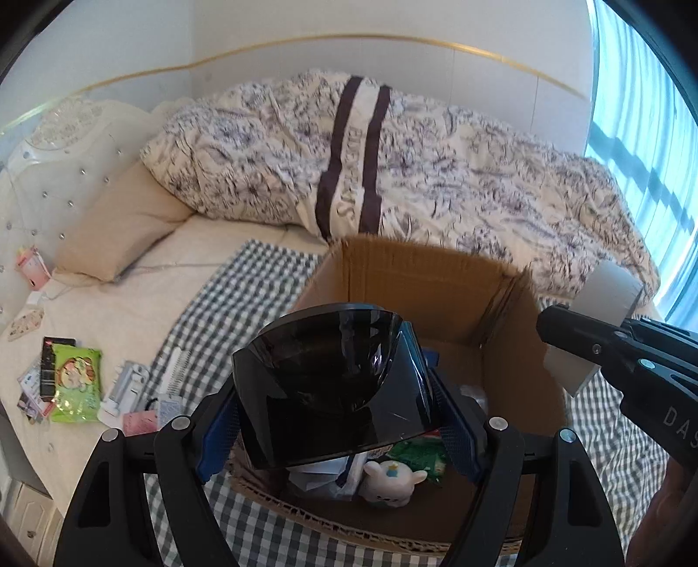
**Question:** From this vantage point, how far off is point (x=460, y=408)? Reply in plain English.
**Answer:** From the lens, point (x=460, y=408) is about 0.080 m away.

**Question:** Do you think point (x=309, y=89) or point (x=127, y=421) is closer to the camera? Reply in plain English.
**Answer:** Looking at point (x=309, y=89) and point (x=127, y=421), the camera sits closer to point (x=127, y=421).

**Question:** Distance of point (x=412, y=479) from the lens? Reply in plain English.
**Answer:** From the lens, point (x=412, y=479) is about 0.183 m away.

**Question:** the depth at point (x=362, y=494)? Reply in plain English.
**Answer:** From the viewpoint of this photo, point (x=362, y=494) is 0.198 m away.

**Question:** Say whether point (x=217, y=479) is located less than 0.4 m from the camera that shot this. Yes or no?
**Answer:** yes

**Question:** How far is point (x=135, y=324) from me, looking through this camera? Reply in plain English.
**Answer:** The camera sees point (x=135, y=324) at a depth of 0.370 m.

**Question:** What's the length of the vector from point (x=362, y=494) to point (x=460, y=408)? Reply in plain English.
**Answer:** distance from point (x=362, y=494) to point (x=460, y=408) is roughly 0.185 m

